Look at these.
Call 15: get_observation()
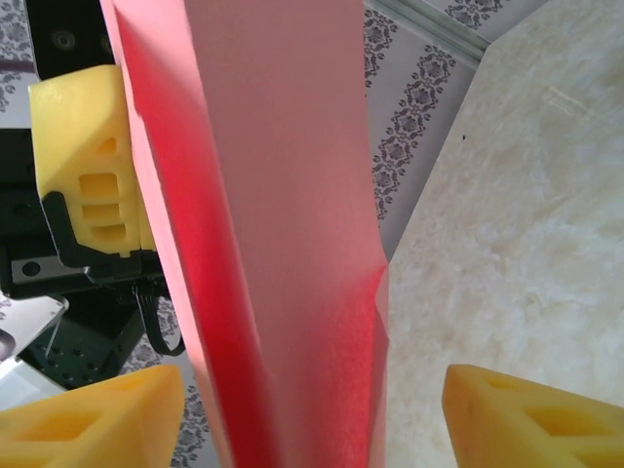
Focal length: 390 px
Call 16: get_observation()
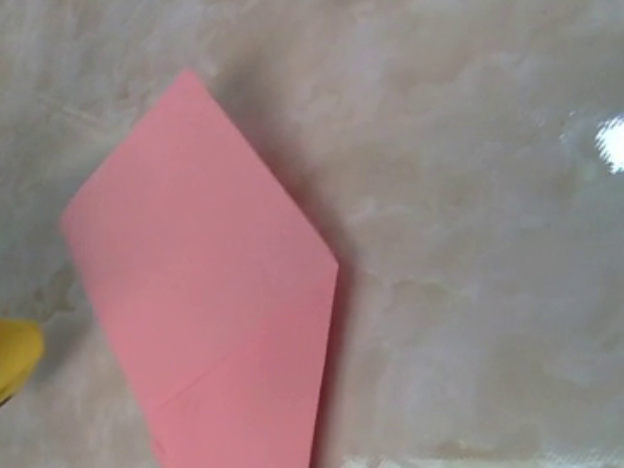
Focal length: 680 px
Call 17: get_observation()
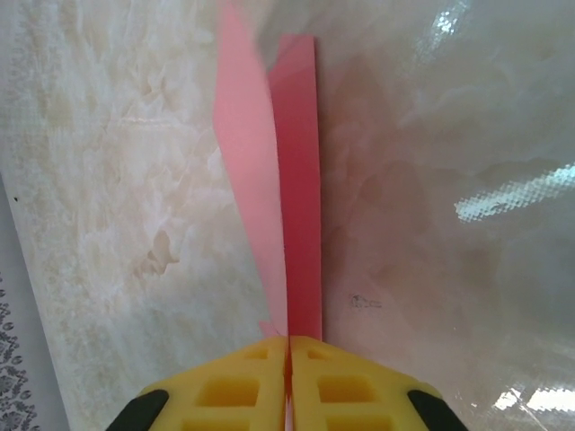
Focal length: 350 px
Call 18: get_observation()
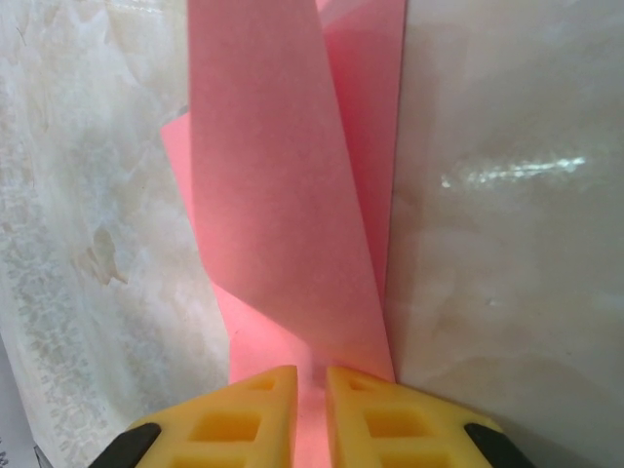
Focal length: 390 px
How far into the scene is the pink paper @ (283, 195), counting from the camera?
approx. 2.9 inches
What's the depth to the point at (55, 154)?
approx. 7.6 inches
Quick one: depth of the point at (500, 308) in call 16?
approx. 7.2 inches
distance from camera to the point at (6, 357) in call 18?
approx. 21.5 inches
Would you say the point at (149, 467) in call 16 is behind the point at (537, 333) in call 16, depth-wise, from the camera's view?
yes
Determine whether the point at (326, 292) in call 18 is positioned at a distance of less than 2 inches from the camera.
no
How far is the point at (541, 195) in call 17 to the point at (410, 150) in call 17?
approx. 1.5 inches
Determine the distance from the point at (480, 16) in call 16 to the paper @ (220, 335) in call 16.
approx. 5.3 inches
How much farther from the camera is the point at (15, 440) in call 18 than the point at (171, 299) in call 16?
12.4 inches
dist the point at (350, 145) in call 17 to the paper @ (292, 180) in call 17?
approx. 1.1 inches
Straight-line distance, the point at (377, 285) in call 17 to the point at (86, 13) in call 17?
approx. 11.6 inches
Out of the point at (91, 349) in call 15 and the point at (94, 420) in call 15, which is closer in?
the point at (94, 420) in call 15
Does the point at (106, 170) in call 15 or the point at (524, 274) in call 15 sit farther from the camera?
the point at (524, 274) in call 15
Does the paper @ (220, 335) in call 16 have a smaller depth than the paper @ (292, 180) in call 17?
no
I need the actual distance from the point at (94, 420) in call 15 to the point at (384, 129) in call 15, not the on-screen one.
approx. 28.9 inches
